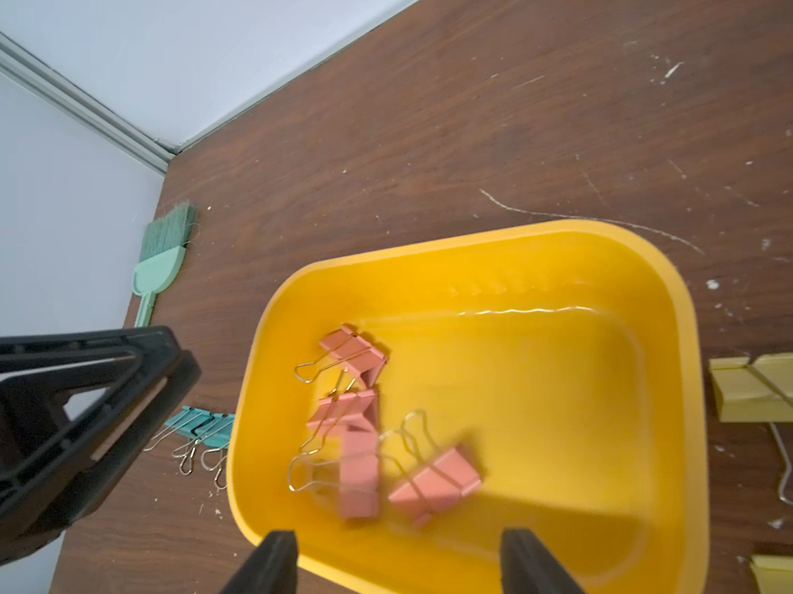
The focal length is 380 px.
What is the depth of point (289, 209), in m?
0.421
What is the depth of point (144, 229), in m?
0.646
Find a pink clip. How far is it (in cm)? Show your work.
Pixel: (446, 478)
Edge pixels: (404, 511), (470, 462)
Size in pixels = sqrt((470 - 404)^2 + (511 - 462)^2) = 82 px
Physical size: about 4.9 cm
Depth = focal length * physical size / size in pixels = 380 * 4.9 / 82 = 22.7 cm
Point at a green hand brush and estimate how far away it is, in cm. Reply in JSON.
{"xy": [168, 230], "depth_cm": 56.2}
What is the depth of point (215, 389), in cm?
39.1
